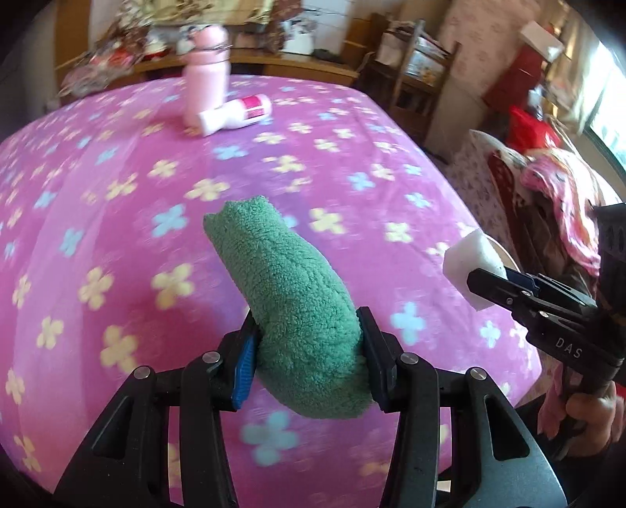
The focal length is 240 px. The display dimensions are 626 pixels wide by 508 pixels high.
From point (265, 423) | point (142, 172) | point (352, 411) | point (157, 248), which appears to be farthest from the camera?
point (142, 172)

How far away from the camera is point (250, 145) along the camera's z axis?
0.311m

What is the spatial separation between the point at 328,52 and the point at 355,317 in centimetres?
177.7

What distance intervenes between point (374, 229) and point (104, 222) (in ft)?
1.003

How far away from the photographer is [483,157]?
719 millimetres

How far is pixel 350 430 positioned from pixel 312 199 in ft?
0.769

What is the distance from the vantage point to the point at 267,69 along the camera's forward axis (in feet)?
3.355

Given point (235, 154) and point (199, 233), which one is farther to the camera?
point (235, 154)

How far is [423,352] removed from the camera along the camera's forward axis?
0.193 m

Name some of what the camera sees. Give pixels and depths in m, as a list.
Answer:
- pink flowered tablecloth (117, 176): 0.227 m
- folded green fleece cloth (290, 281): 0.097 m

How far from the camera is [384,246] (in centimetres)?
25.6

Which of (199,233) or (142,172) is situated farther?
(142,172)

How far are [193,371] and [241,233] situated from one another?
6.6cm

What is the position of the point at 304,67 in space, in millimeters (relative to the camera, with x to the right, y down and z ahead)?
(-31, -1064, 1062)

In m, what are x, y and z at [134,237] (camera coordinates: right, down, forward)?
(-0.171, -0.018, 0.190)

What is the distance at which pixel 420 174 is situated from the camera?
384 millimetres

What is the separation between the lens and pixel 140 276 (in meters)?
0.171

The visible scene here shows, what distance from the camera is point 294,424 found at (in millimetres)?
139
